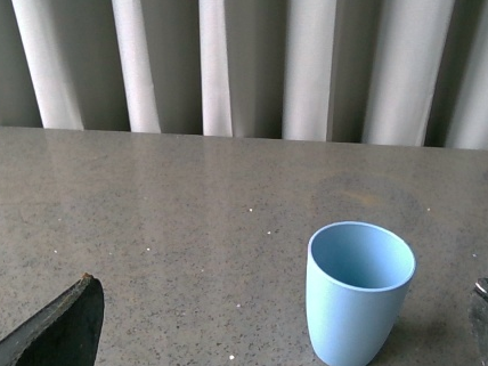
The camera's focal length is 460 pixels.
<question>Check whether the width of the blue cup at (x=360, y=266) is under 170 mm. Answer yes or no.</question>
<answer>yes</answer>
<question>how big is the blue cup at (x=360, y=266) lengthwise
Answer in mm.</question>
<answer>It's 118 mm long.</answer>
